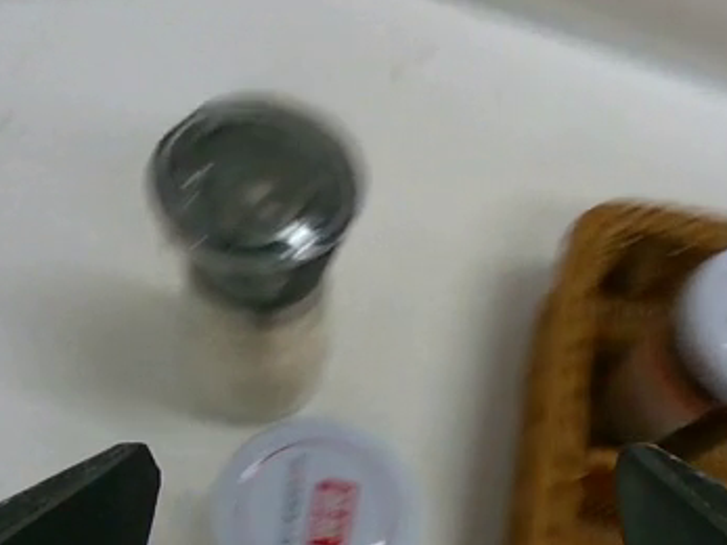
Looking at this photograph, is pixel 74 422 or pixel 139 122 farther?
pixel 139 122

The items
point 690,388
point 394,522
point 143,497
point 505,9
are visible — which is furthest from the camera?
point 505,9

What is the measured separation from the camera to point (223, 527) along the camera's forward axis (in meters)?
0.230

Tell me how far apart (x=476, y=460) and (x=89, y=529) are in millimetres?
251

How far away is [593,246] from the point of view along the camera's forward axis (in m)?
0.338

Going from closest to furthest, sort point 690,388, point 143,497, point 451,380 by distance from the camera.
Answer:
point 143,497
point 690,388
point 451,380

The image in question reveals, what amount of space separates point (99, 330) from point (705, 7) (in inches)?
15.10

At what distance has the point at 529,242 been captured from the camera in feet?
1.346

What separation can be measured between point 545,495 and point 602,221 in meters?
0.124

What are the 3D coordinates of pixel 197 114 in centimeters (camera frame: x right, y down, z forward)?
(-4.9, -4.7, 25.5)

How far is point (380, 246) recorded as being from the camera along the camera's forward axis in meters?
0.397

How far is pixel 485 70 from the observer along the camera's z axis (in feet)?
1.525

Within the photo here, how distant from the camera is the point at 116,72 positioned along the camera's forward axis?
1.407 ft

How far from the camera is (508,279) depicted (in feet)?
1.304

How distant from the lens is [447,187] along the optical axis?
1.379 feet

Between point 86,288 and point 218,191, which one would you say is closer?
point 218,191

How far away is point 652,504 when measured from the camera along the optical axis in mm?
120

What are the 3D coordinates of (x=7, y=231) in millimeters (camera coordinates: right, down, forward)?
(-158, -17, 376)

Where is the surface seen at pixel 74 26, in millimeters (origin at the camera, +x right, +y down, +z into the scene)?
(-146, -124, 440)

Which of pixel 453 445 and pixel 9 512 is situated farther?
pixel 453 445

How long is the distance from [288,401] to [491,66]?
0.772ft

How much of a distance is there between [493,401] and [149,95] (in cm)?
22.8

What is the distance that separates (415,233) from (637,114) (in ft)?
0.522
